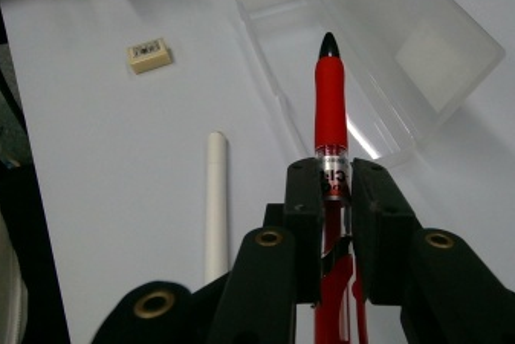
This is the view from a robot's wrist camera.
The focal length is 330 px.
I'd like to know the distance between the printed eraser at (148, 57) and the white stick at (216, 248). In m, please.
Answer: 0.182 m
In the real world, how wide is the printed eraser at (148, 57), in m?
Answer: 0.023 m
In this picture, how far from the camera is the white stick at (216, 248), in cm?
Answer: 19.9 cm
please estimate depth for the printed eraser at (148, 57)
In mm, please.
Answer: 283 mm
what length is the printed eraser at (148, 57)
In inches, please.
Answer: 1.3 in
